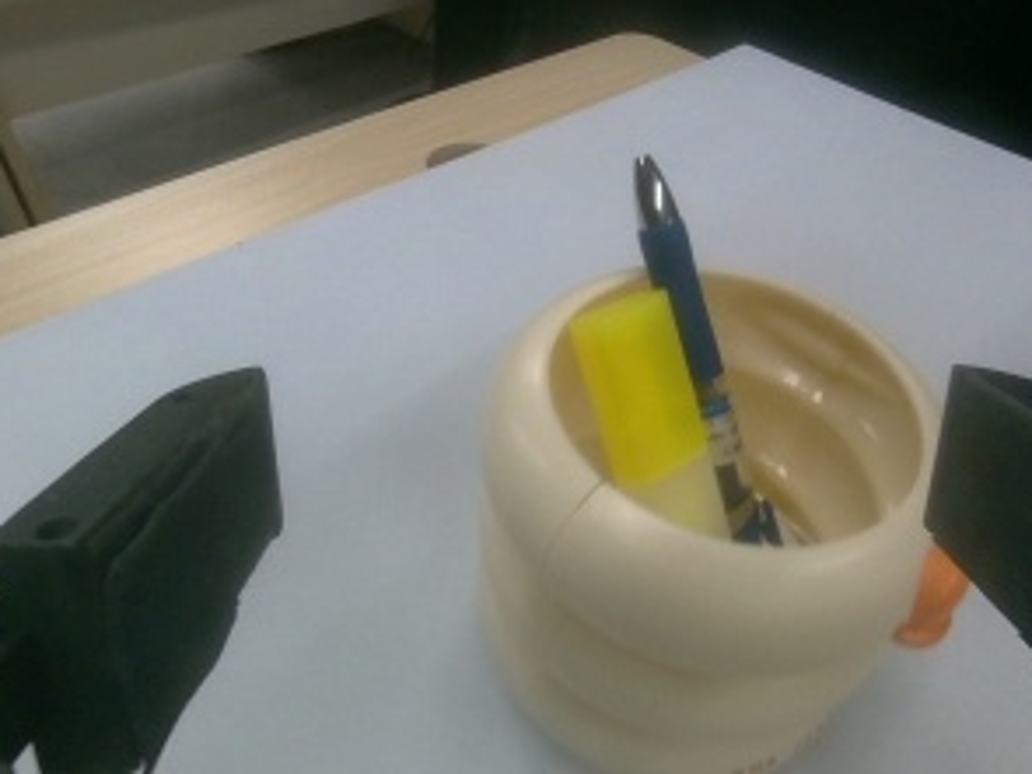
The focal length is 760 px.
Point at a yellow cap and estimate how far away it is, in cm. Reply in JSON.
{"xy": [624, 330], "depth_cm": 16.9}
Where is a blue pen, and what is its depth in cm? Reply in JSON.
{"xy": [666, 232], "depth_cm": 17.5}
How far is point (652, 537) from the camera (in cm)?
13.3
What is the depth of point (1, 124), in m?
1.224
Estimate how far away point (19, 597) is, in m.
0.058
